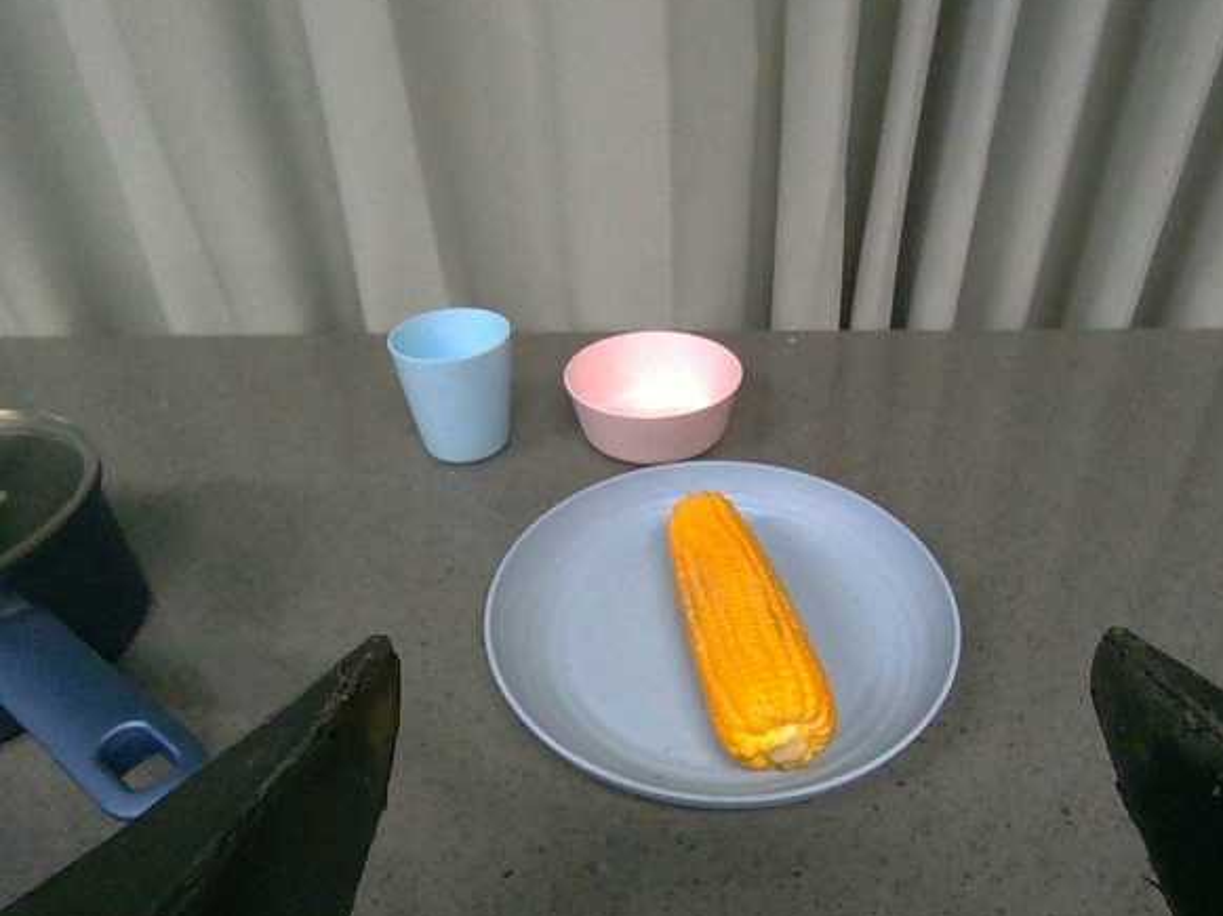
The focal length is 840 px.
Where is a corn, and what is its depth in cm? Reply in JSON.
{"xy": [765, 683], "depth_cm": 33.2}
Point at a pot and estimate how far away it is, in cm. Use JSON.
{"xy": [72, 582], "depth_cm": 36.6}
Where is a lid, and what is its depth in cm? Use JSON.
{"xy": [49, 462], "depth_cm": 43.2}
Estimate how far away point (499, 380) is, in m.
0.522
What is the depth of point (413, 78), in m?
0.603
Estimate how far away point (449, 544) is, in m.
0.476
